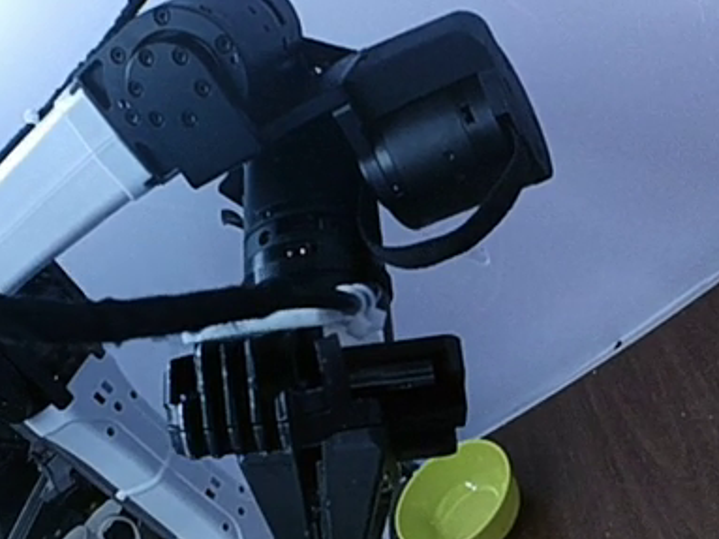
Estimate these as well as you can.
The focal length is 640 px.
**Question:** distance from pixel (644, 385) to pixel (577, 333)?
A. 12.6 cm
B. 52.9 cm
C. 25.8 cm
**Answer:** A

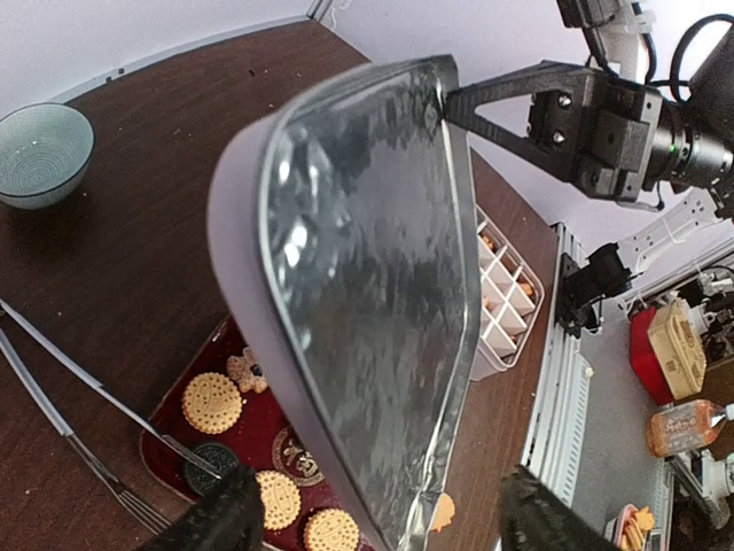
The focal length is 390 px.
**Question:** distance from pixel (463, 211) to pixel (587, 357)?
A. 104.0 cm
B. 54.5 cm
C. 28.5 cm
D. 198.6 cm
**Answer:** B

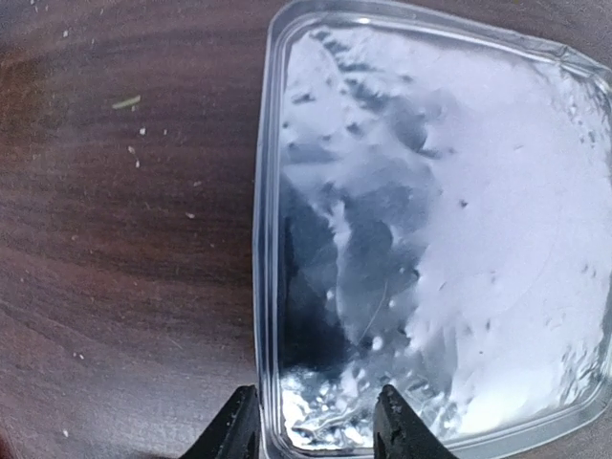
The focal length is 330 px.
**Question:** distance from pixel (373, 181) to pixel (356, 202) (cm)?
**Answer:** 1.0 cm

